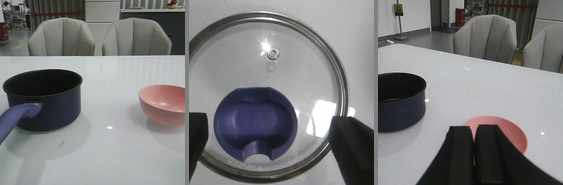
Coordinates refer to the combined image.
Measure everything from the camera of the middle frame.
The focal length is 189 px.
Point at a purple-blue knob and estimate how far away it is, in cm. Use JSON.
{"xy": [255, 123], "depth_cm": 14.6}
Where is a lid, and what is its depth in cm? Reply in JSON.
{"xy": [259, 98], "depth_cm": 14.0}
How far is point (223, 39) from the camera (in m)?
0.180
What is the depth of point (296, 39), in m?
0.179
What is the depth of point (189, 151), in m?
0.079
